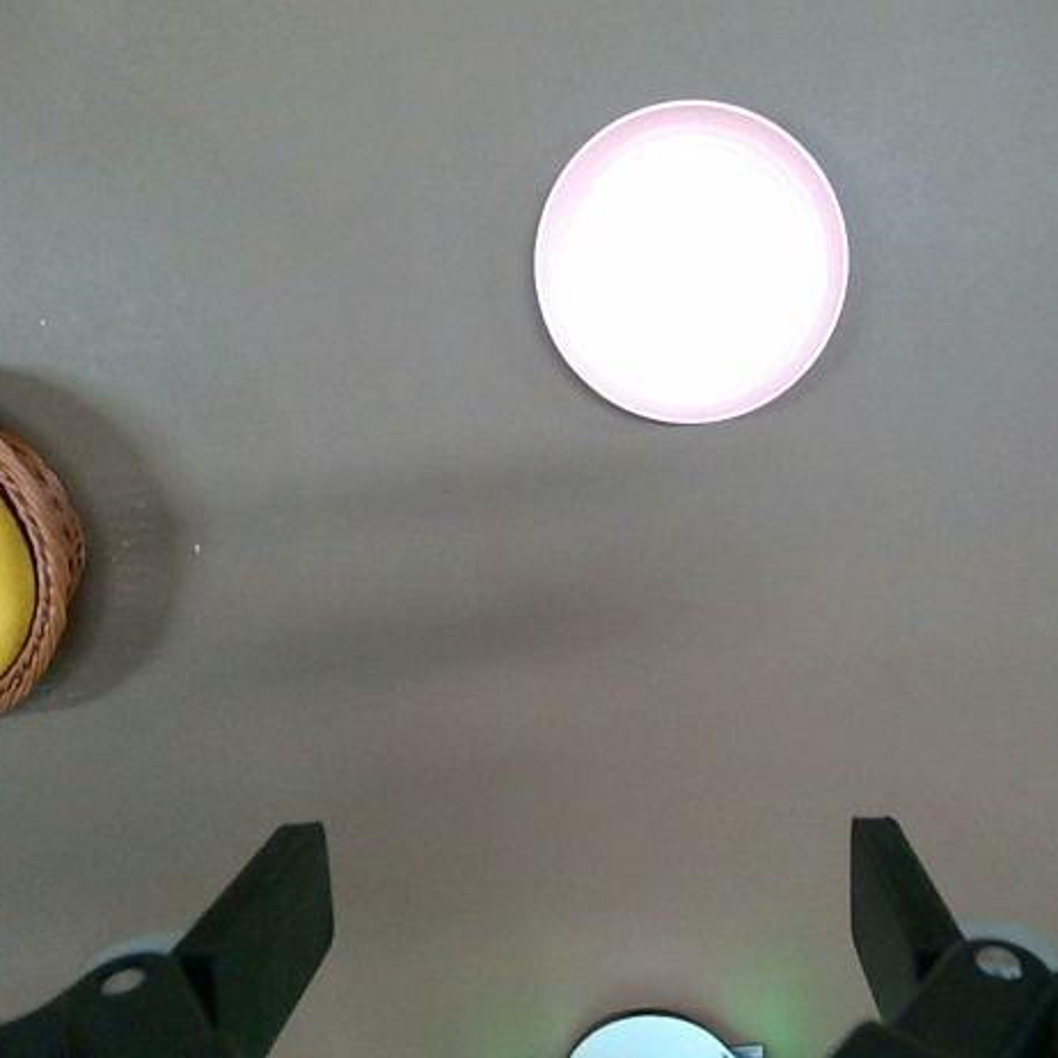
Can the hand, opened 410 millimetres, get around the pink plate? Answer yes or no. yes
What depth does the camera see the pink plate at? roughly 561 millimetres
